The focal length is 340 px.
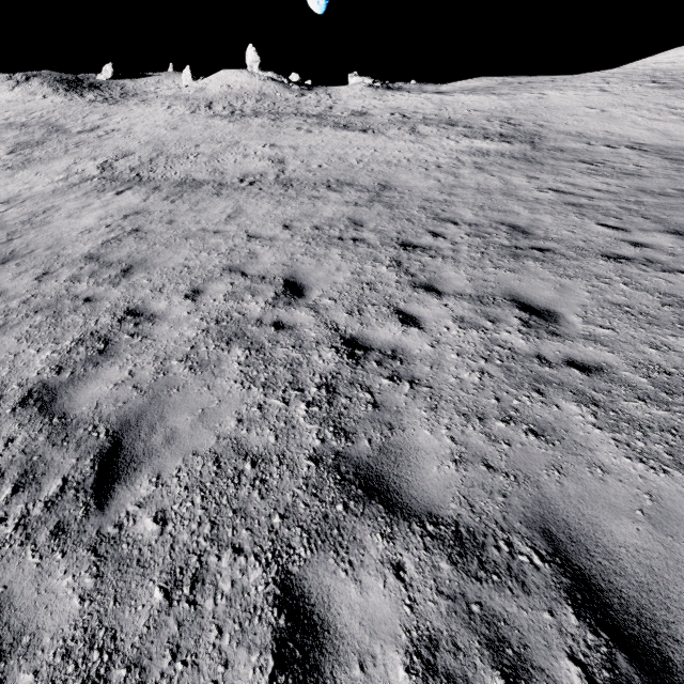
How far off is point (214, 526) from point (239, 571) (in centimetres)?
44

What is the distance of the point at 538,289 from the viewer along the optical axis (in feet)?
19.3

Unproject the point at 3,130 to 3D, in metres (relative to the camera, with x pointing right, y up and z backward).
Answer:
(-32.18, 20.08, -32.53)

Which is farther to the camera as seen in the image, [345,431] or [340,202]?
[340,202]

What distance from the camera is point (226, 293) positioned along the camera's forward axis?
6.48m

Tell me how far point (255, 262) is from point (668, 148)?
2031 cm

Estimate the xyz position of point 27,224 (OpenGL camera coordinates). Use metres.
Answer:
(-10.78, 4.01, -11.72)

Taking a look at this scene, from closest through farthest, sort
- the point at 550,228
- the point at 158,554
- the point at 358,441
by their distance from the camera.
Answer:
the point at 158,554 < the point at 358,441 < the point at 550,228

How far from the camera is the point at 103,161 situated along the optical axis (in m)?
20.4

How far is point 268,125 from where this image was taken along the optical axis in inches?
1005

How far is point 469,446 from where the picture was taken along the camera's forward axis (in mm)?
3266

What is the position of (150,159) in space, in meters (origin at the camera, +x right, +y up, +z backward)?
(-11.19, 10.63, -19.95)

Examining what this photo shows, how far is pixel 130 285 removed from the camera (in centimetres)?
704

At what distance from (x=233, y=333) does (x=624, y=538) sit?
16.1ft

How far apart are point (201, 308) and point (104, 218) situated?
28.9 ft

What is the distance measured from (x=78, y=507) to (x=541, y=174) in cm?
1620

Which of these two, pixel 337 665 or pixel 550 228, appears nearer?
pixel 337 665

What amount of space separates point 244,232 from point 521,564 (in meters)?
9.43

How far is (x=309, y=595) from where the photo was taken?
2.29 m

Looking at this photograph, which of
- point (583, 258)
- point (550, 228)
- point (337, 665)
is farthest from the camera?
point (550, 228)

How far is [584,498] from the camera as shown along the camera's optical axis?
2.77 m

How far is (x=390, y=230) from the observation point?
8.94 m

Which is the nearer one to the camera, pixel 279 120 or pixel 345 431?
pixel 345 431
